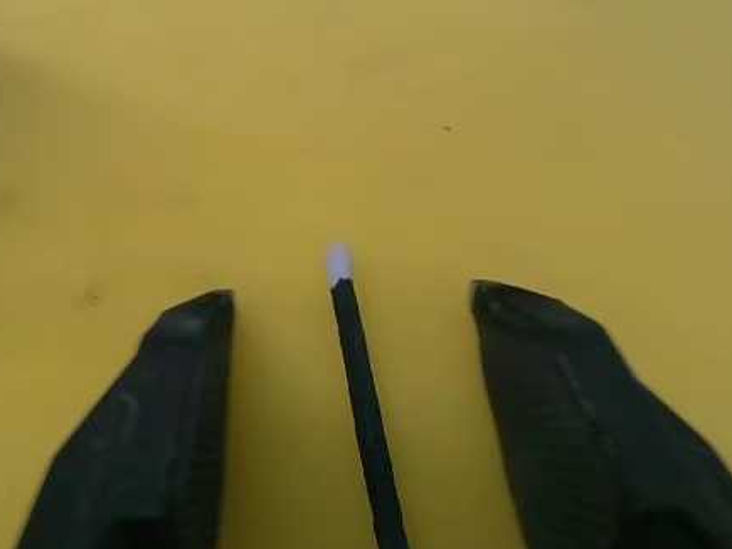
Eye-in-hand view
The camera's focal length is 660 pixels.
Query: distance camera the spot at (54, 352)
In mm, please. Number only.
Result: 99
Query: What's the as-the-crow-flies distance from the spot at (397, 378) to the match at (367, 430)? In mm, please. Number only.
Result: 10
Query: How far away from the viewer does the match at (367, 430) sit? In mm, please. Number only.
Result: 96
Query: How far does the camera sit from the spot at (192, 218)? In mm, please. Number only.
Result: 117
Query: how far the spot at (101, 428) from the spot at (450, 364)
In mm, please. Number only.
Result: 56
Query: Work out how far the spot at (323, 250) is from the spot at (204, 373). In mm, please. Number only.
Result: 46
